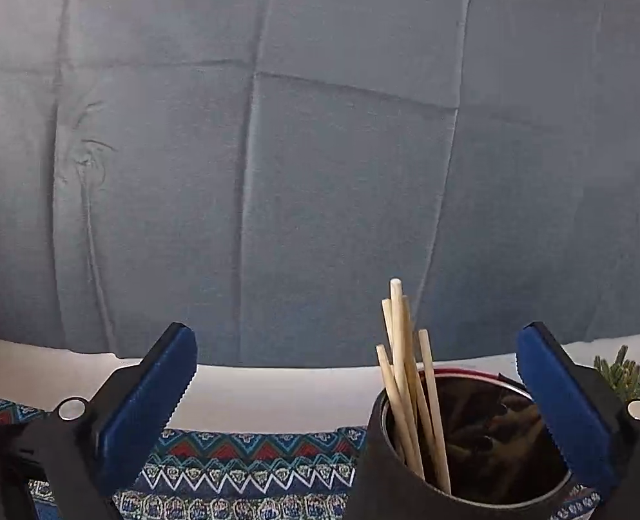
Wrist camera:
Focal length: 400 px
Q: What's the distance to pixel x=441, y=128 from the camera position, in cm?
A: From the lens, pixel x=441, y=128 is about 38cm away.
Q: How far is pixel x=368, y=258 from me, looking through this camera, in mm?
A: The camera is separated from pixel x=368, y=258 by 412mm.
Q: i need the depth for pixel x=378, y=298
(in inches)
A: The estimated depth of pixel x=378, y=298 from the camera is 17in.
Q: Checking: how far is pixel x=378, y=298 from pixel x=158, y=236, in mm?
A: A straight line from pixel x=378, y=298 to pixel x=158, y=236 would be 239mm long.
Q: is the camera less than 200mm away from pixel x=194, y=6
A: No.
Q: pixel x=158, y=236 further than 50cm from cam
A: No.
